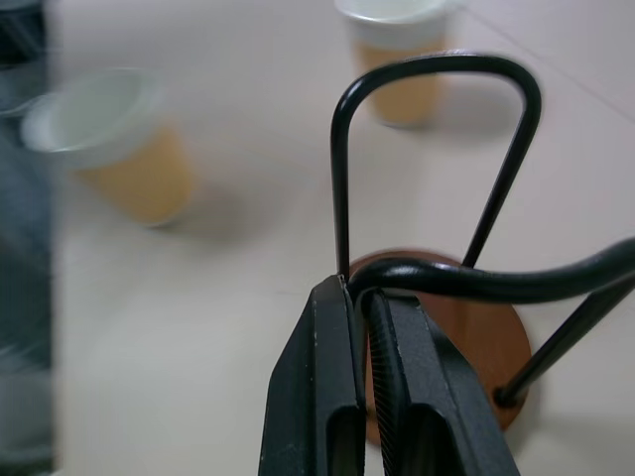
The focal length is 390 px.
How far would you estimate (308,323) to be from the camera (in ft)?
0.249

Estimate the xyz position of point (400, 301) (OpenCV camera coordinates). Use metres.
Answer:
(0.018, 0.013, 0.078)

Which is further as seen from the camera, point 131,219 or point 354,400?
point 131,219

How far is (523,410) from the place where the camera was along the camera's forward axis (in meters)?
0.173

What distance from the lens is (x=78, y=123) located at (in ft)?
0.778

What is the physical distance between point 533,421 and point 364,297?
0.140 meters

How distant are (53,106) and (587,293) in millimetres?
280

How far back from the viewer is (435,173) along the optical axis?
0.258m

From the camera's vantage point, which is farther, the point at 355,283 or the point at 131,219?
the point at 131,219

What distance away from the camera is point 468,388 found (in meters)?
0.063

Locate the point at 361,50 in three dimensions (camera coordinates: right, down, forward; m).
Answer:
(0.032, -0.123, 0.254)

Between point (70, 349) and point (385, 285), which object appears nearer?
point (385, 285)

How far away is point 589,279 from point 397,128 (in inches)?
9.30

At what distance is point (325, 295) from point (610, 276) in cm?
5.2

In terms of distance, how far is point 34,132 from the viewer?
22.2 centimetres

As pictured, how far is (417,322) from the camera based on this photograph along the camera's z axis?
7.3 centimetres

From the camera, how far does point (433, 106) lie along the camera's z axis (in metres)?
0.284
